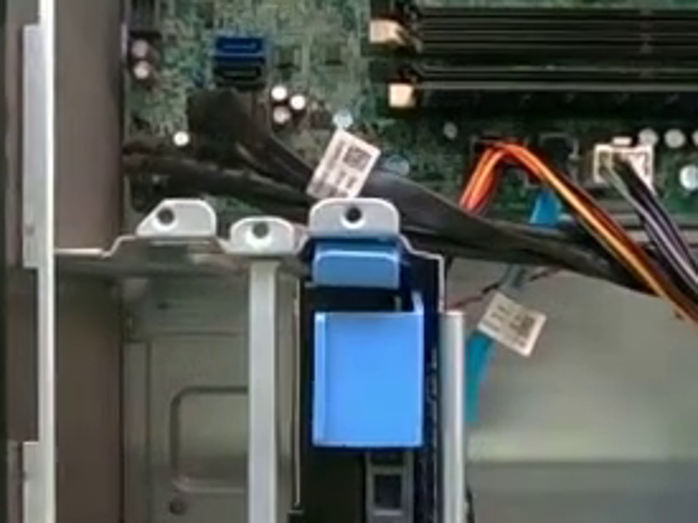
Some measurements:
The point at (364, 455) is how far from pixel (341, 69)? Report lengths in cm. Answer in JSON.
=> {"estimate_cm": 17.3}
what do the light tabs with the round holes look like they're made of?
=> They look like bare sheet metal, probably steel.
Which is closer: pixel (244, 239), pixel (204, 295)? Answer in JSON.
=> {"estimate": "pixel (244, 239)"}
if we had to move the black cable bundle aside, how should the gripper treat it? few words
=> Gently, without tugging on the connectors.
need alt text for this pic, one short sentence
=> Inside of an open computer case, with cables running across between the circuit board and a metal bracket.
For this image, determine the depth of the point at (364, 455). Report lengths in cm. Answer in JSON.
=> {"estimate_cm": 19.8}
